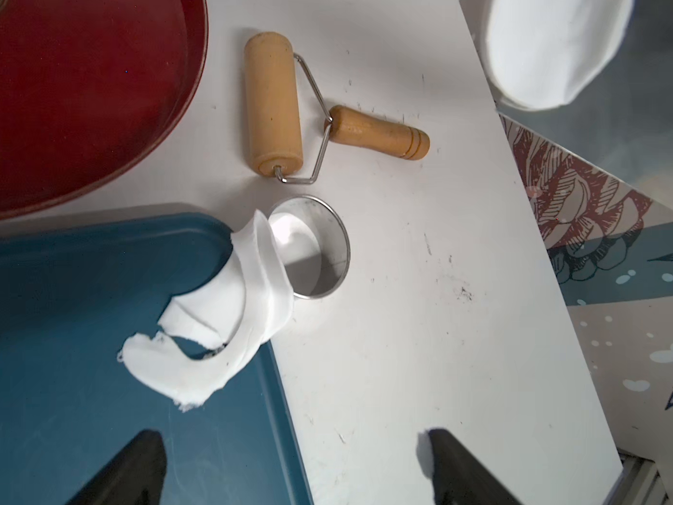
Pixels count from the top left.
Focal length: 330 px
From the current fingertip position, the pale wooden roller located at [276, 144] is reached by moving 15 millimeters left, 51 millimeters up and 175 millimeters forward.
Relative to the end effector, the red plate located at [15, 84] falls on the left.
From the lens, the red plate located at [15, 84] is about 193 millimeters away.
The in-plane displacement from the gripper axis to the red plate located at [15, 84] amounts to 167 millimeters left and 87 millimeters up.
